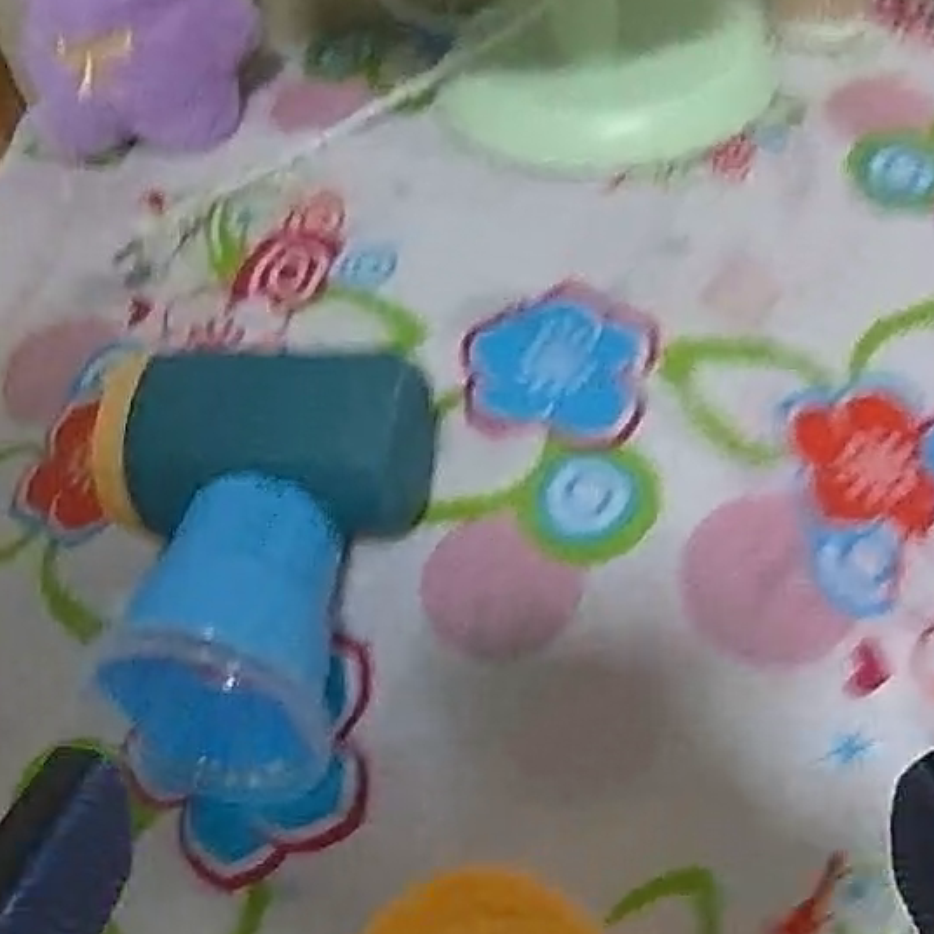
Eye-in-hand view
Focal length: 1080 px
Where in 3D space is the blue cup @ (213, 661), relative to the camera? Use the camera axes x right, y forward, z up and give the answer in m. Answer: [-0.077, 0.269, -0.049]
